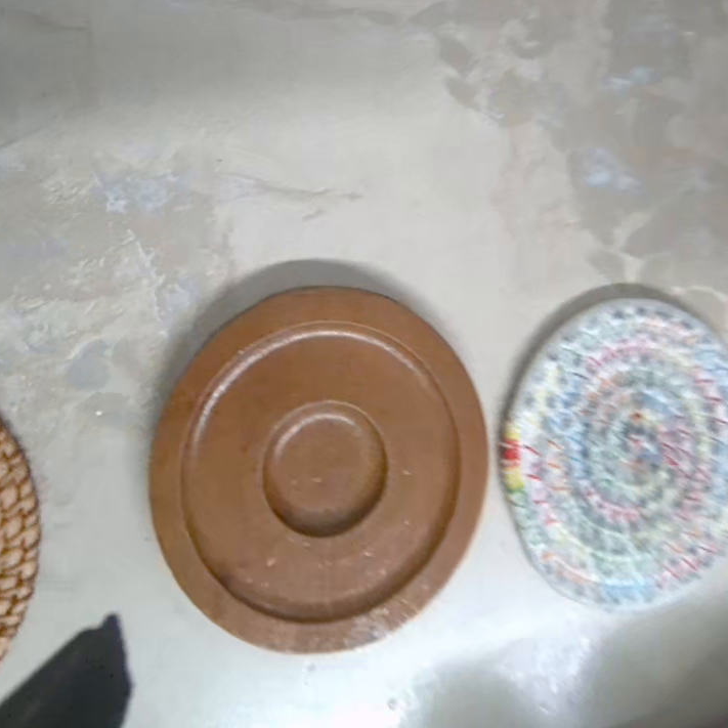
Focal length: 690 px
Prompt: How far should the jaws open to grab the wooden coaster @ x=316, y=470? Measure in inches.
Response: Something like 4.1 inches.

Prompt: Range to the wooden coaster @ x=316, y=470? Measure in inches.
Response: 8.6 inches or so.

